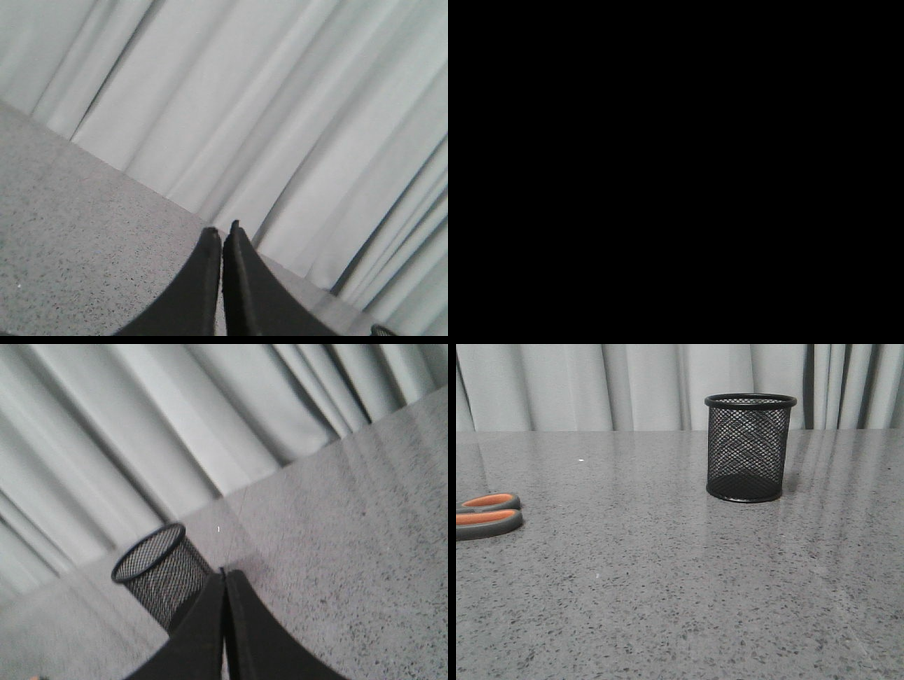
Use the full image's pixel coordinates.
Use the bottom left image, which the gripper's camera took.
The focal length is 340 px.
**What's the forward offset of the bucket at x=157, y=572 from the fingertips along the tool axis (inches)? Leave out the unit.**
7

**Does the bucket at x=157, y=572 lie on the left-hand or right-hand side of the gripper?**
left

